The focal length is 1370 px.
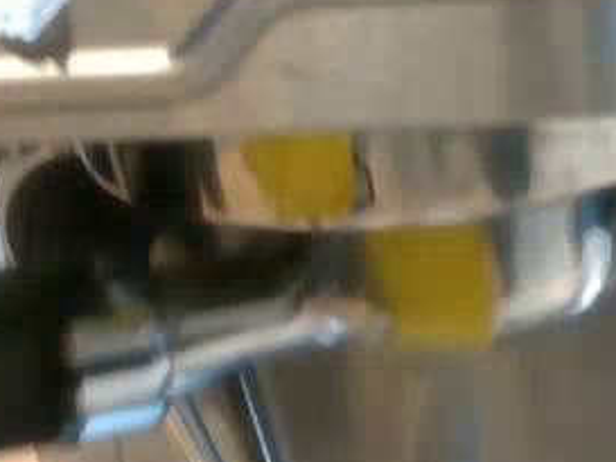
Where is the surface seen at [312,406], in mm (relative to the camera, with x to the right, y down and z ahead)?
(1, 36, 278)

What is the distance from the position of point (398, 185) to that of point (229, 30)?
0.123 ft

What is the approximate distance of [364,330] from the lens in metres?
0.206

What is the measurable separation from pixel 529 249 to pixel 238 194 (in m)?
0.044

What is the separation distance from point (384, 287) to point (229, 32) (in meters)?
0.073

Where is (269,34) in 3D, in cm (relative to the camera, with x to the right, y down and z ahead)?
(-0.3, -1.8, 13.3)

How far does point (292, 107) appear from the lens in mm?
136

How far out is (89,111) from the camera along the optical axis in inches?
5.57

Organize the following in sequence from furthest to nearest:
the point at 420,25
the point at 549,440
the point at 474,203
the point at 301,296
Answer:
1. the point at 549,440
2. the point at 301,296
3. the point at 474,203
4. the point at 420,25

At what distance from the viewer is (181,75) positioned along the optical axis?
0.137 m

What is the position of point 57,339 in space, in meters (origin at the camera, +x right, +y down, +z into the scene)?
(-0.035, 0.015, 0.199)

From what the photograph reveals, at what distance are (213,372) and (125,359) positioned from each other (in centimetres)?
1.5

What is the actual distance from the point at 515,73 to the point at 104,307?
0.306 ft

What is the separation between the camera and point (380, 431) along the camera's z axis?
276 mm

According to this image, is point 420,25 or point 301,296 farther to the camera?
point 301,296

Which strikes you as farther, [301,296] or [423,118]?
[301,296]

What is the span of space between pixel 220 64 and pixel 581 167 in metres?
0.052

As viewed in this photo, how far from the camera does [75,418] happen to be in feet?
0.657

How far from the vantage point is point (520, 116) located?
0.428ft

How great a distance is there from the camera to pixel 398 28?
0.130 m

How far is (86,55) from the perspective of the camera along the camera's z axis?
13.9cm

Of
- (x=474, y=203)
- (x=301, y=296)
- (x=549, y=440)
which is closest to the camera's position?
(x=474, y=203)
